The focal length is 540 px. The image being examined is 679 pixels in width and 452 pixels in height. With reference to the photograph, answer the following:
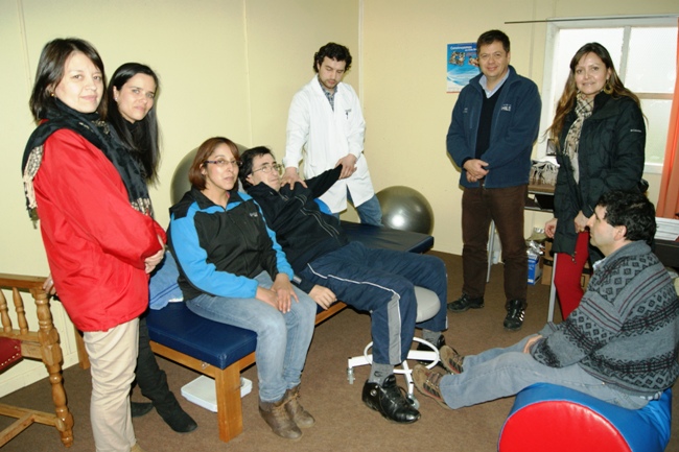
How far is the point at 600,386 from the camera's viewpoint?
1894 mm

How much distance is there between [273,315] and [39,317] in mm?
886

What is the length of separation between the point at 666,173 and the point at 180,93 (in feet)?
10.8

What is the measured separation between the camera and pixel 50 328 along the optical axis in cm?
209

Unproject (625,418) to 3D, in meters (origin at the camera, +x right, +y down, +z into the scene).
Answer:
(0.94, 0.63, 1.77)

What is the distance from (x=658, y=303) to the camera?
5.72 ft

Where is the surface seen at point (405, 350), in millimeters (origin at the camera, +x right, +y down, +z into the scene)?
(300, 561, 2441)

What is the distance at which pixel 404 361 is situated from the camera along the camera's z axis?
8.19 ft

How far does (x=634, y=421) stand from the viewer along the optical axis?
1776 mm

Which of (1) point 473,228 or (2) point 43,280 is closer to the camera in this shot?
(2) point 43,280

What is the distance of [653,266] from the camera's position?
70.7 inches

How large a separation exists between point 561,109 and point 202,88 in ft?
7.08

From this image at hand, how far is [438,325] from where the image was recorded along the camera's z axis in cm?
277

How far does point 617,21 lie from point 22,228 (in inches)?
156

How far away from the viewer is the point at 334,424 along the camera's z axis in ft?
7.77

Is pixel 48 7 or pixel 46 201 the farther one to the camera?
pixel 48 7

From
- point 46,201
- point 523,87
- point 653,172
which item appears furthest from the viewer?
point 653,172

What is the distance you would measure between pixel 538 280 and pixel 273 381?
2.54 metres

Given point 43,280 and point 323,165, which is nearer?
point 43,280

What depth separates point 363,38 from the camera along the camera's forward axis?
4.86 metres

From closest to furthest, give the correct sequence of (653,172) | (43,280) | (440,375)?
(43,280)
(440,375)
(653,172)

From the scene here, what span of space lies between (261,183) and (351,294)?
71cm

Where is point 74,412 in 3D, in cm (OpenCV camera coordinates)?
(-120, 85, 245)
